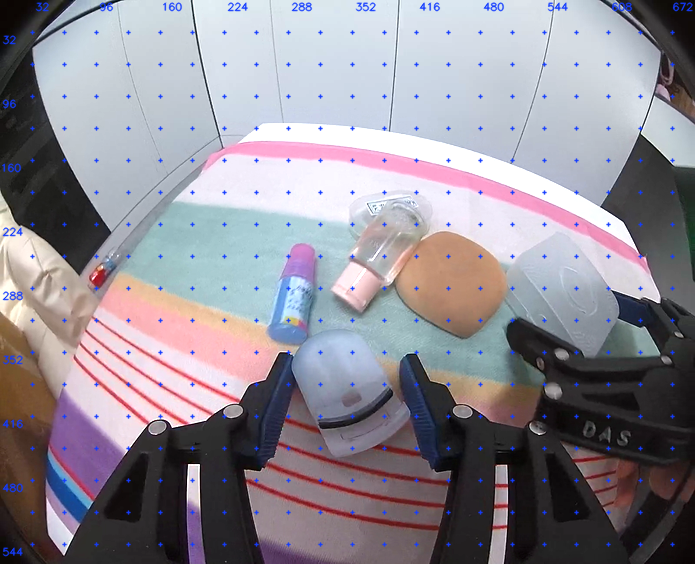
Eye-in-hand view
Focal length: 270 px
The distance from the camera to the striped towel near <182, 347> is 5 inches.
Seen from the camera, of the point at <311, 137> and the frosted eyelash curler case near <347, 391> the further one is the point at <311, 137>.
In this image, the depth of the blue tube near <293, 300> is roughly 5 inches.
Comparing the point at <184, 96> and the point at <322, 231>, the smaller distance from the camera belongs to the point at <322, 231>.
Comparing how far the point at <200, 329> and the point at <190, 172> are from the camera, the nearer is the point at <200, 329>.
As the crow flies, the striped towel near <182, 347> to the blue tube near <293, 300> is 3 inches.
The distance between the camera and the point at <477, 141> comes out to 29 inches.
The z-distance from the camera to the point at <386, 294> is 6 inches.
